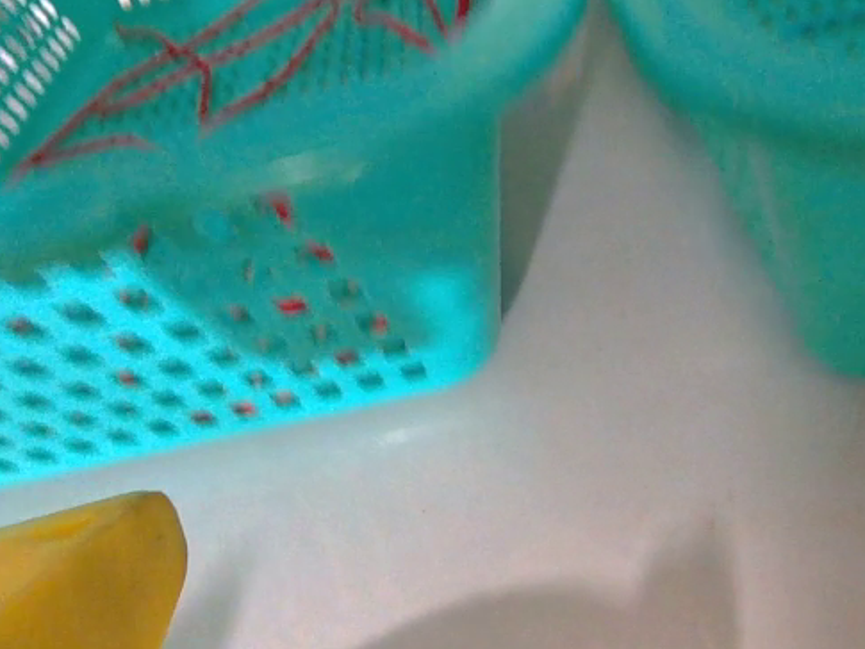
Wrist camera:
Question: Is the gripper more to the left than the teal basket at <862, 13> is?
1) No
2) Yes
Answer: 2) Yes

Question: What vertical correction in the tool frame aligns the tool tip with the teal basket at <862, 13>?
1) 46 millimetres up
2) 46 millimetres down
Answer: 1) 46 millimetres up

Question: How much approach distance remains between the fingertips and the teal basket at <862, 13>?
1) 193 millimetres
2) 118 millimetres
Answer: 1) 193 millimetres

